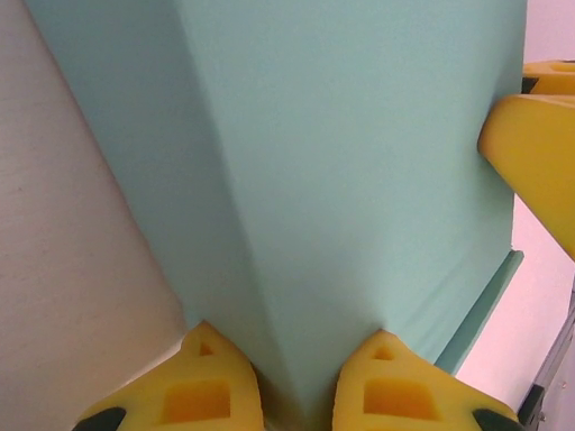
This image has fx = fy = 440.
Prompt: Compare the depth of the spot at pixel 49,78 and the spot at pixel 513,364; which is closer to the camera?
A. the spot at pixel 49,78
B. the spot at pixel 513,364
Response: A.

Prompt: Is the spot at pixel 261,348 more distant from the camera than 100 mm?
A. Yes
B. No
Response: B.

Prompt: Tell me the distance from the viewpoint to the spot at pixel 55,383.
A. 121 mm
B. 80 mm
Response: B.

